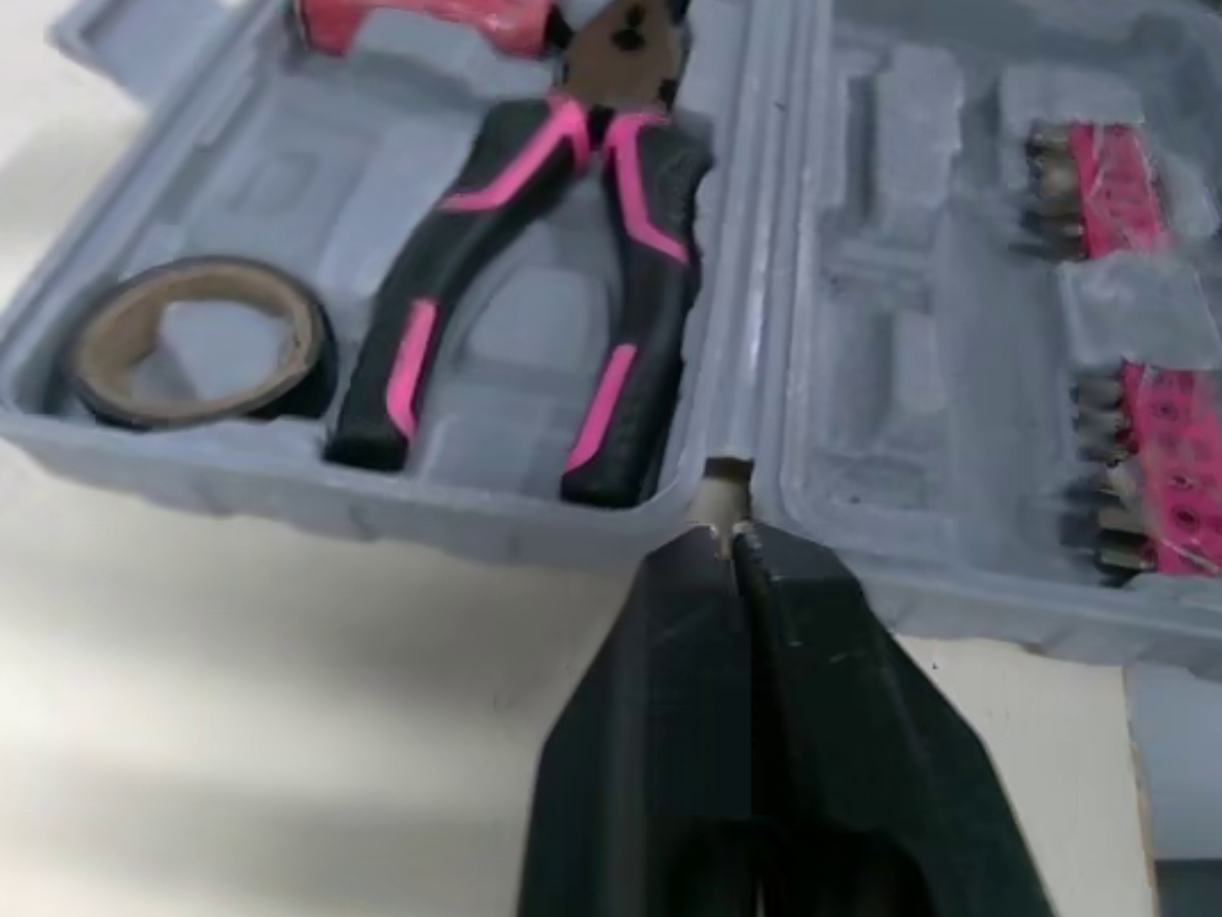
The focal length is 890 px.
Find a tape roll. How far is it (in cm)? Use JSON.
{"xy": [119, 337], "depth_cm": 15.9}
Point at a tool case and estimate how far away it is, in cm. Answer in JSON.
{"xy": [881, 356], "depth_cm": 17.6}
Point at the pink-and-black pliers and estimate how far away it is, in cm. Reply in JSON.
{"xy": [608, 105], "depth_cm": 20.4}
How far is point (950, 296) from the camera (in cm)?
19.0
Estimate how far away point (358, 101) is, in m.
0.20
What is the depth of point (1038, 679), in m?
0.15
